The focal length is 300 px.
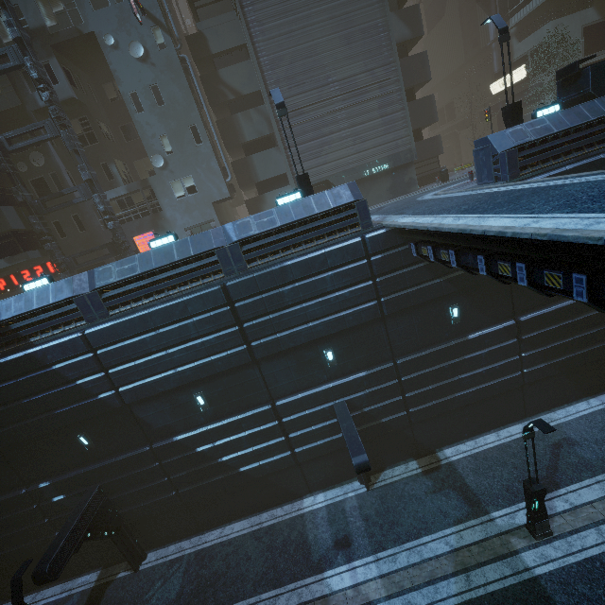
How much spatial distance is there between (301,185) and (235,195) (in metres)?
22.6

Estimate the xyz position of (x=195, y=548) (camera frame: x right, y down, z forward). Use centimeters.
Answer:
(-534, 1225, 1505)

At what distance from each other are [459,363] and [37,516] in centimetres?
2122

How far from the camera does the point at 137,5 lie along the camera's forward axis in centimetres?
1877

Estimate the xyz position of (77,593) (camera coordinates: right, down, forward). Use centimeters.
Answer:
(-1100, 1424, 1482)

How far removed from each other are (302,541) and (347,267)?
492 inches

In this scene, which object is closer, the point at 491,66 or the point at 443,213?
the point at 443,213

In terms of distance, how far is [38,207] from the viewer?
66.3 ft

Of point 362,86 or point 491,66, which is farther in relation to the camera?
point 491,66

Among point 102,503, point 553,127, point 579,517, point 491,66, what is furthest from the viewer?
point 491,66

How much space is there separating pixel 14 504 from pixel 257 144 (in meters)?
26.0

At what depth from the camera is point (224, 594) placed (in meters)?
12.8

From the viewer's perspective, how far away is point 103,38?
64.3 feet

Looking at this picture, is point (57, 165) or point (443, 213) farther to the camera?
point (57, 165)

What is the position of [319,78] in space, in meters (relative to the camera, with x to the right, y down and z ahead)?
(1.11, -14.97, 20.25)

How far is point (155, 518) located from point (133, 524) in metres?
1.10

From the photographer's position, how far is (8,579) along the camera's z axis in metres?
15.3

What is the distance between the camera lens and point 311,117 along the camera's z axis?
820 inches

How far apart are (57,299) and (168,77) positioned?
17.3 meters

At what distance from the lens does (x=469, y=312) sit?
13922 mm

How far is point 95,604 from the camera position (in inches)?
553

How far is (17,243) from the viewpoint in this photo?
19.9 meters

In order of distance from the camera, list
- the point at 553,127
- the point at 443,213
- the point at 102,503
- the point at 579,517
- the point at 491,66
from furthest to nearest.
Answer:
the point at 491,66
the point at 102,503
the point at 553,127
the point at 579,517
the point at 443,213
